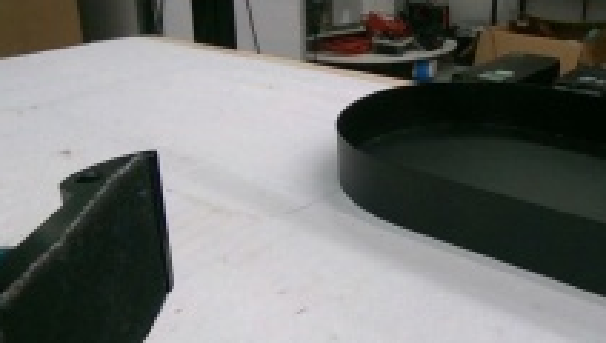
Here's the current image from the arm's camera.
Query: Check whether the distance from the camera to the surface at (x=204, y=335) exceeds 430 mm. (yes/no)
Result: No
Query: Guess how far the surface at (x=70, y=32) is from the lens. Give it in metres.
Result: Somewhere near 2.125 m.
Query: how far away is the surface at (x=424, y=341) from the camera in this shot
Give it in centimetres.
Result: 20.6 cm from the camera.
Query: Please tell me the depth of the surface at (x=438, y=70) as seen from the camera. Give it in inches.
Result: It's 130.4 in away.
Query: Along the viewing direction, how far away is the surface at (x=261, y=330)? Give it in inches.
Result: Approximately 8.6 in.
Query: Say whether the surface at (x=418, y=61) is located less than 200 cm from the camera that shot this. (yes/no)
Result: No
